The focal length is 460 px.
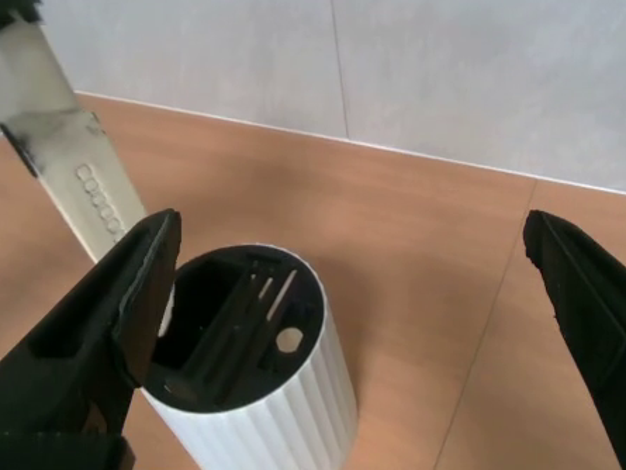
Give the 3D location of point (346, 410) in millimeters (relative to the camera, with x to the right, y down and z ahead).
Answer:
(29, 151, 395)

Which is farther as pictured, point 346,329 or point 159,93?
point 159,93

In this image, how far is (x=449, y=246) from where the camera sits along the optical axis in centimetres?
60.5

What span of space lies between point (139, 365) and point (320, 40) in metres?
0.65

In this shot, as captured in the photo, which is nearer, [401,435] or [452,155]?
[401,435]

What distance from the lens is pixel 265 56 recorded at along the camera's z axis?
0.74 m

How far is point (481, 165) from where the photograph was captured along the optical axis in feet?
2.21

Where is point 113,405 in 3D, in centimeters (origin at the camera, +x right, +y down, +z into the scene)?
(-3.9, 3.3, 9.0)

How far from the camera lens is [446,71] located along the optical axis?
0.60m

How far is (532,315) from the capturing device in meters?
0.51

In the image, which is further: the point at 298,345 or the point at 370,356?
the point at 370,356

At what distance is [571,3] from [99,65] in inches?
36.40

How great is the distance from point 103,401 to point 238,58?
77.0 centimetres

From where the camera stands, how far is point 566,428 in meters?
0.42

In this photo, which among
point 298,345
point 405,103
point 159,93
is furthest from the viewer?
point 159,93

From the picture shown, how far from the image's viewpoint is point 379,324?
0.54 metres

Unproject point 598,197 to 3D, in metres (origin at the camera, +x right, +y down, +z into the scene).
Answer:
(0.380, -0.050, 0.601)

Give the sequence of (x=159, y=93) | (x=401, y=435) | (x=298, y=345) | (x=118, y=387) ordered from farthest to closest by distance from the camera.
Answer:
1. (x=159, y=93)
2. (x=401, y=435)
3. (x=298, y=345)
4. (x=118, y=387)

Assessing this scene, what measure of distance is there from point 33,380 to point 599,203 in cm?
67.6

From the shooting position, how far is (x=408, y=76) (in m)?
0.64

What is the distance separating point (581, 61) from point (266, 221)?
45.9cm

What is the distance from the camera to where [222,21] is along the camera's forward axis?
739mm

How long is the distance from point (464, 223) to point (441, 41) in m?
0.24
